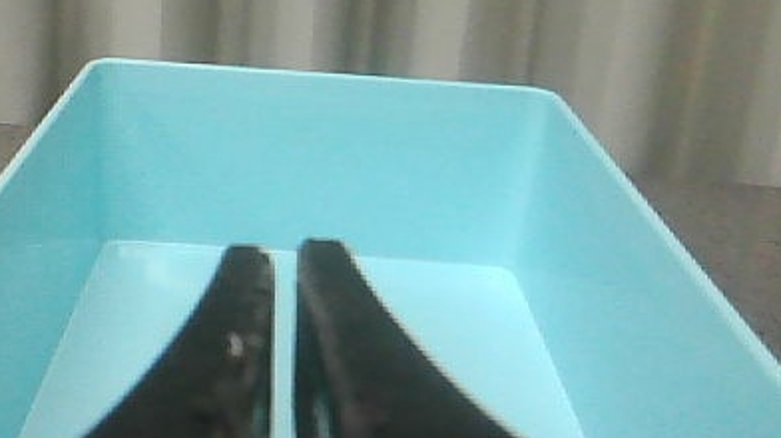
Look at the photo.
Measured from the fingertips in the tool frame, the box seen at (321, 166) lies 0.026 meters right, 0.147 meters down and 0.363 meters forward.
